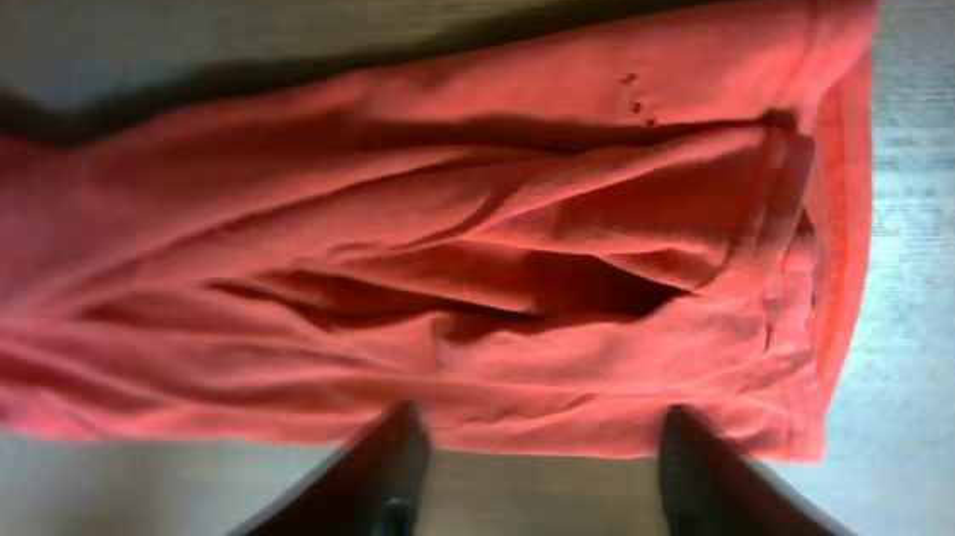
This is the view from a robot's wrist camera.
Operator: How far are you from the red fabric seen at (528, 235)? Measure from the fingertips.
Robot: Roughly 0.083 m.
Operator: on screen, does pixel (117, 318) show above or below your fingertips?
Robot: Above.
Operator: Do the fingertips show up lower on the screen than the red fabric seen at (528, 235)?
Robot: Yes.
